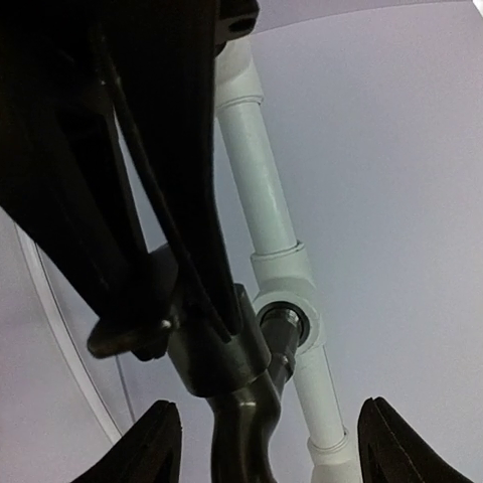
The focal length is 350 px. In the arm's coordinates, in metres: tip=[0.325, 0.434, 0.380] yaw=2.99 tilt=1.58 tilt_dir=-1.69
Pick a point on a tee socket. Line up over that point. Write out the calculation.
Tee socket: at (315, 320)
Spot straight below the gripper: left of the picture
Gap right in the picture ≈ 0.035 m
Gap up in the picture ≈ 0.085 m
Picture right, in the arm's axes = (cos(yaw), sin(yaw)) = (cos(2.99), sin(2.99)) = (-0.989, 0.151)
Picture up, in the arm's axes = (-sin(yaw), cos(yaw)) = (-0.151, -0.989)
Move = gap right · picture right + gap up · picture up = 0.035 · (-0.989, 0.151) + 0.085 · (-0.151, -0.989) = (-0.047, -0.079) m
Target = tip + move = (0.325, 0.434) + (-0.047, -0.079) = (0.278, 0.355) m
Length of the move = √((-0.047)² + (-0.079)²) = 0.092 m
Lined up before moving (within 0.02 m)? 0.092 ≥ 0.02, so no
